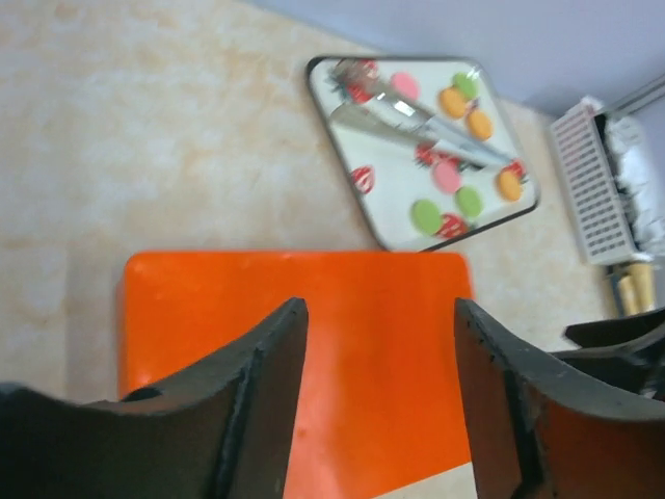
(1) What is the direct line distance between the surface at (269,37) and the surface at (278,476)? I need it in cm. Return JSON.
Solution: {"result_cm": 52}
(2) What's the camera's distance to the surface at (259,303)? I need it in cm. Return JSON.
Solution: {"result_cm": 35}
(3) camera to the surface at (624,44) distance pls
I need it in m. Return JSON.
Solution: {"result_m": 0.68}
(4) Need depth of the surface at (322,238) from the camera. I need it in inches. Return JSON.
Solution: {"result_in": 19}
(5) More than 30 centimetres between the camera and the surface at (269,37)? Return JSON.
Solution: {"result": true}
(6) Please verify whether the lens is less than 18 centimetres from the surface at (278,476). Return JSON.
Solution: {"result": true}
